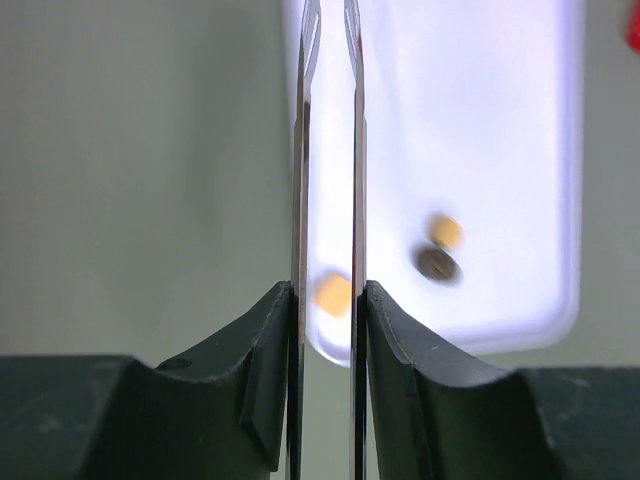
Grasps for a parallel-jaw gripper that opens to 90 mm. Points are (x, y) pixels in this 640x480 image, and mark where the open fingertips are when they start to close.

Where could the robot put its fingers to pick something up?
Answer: [[414, 284], [455, 242]]

